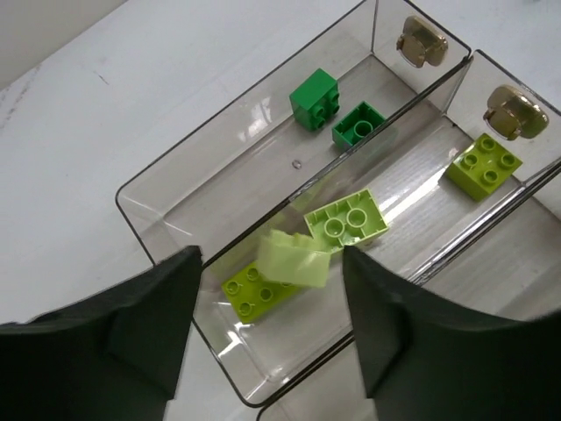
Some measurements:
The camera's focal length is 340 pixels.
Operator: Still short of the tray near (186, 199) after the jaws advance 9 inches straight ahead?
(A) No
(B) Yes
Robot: A
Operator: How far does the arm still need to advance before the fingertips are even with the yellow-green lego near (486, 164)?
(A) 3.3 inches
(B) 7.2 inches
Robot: A
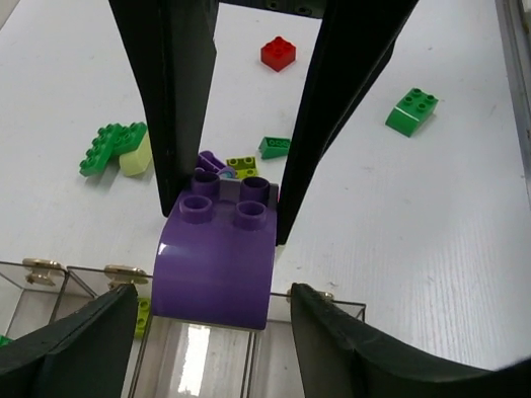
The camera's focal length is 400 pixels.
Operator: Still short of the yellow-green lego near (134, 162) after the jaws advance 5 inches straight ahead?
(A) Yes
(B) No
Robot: A
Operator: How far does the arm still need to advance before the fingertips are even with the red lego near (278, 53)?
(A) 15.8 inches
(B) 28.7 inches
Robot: A
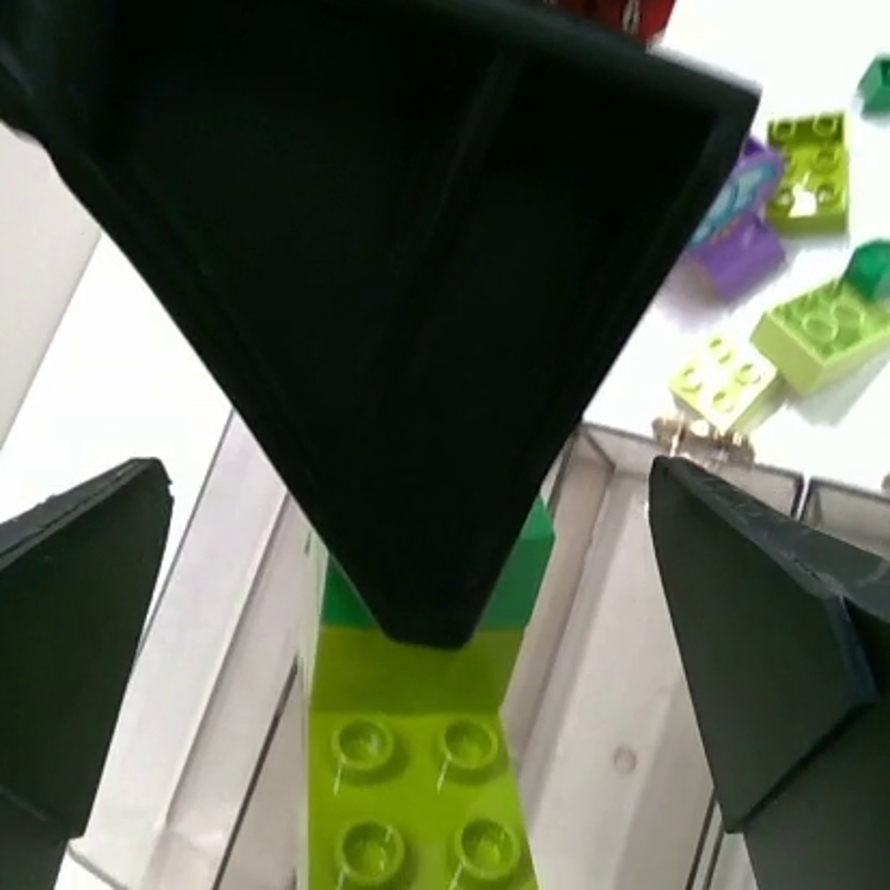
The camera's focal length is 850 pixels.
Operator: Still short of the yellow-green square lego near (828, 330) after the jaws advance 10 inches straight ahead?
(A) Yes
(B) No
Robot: B
